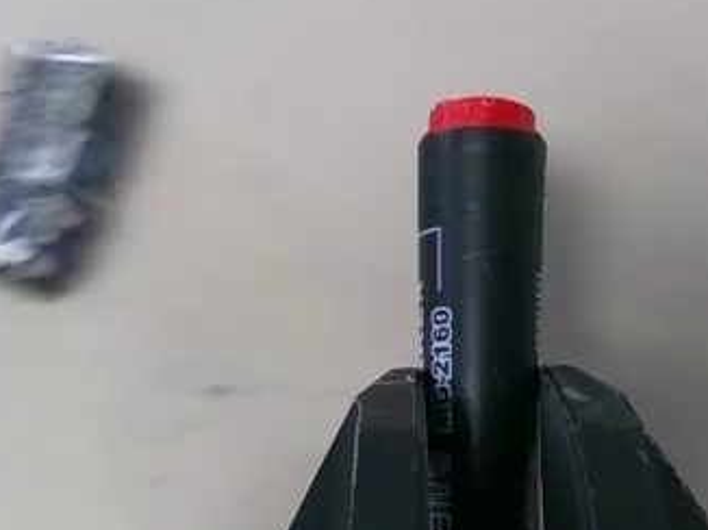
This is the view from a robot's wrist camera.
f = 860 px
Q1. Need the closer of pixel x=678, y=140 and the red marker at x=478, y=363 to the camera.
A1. red marker at x=478, y=363

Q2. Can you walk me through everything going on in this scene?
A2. Two dark gripper fingers at the bottom of the view are closed around a black marker with a red end and the text "MG-2160" printed in white on its side. Beneath it is a pale, lightly marked surface. Off to the left lies a blurry, shiny silvery object that looks like a small wrapped packet.

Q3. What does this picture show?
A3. A gripper holding a black marker with a red end above a pale surface, with a blurry silvery object lying off to the left.

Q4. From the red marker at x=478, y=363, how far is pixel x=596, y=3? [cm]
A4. 9.9

